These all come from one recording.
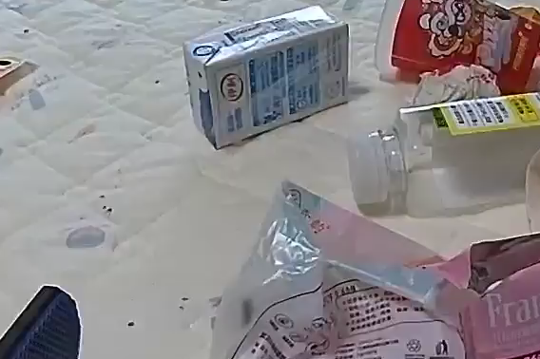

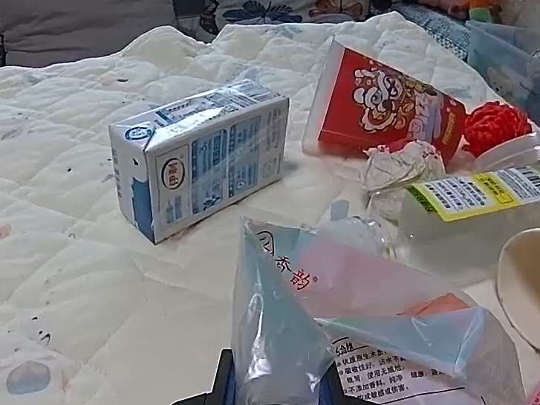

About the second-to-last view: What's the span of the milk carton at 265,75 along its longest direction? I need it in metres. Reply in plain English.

Around 0.113 m, longest side.

